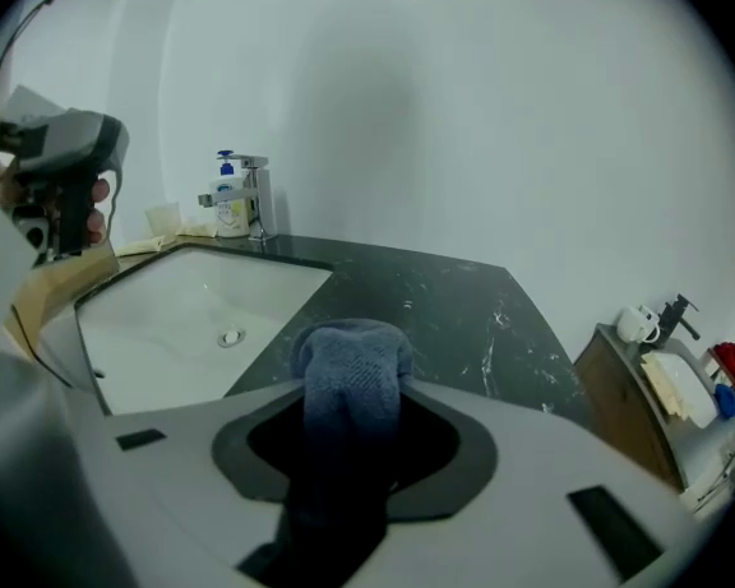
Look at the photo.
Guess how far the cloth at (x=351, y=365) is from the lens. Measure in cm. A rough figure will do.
roughly 8 centimetres
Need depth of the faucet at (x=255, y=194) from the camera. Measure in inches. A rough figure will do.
roughly 12 inches
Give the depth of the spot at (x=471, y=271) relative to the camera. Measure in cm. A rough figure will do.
roughly 32 centimetres
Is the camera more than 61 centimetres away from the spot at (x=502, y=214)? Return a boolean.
false
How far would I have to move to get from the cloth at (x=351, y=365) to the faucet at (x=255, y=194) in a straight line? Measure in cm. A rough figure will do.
roughly 38 centimetres
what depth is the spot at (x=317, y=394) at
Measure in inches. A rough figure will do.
roughly 3 inches
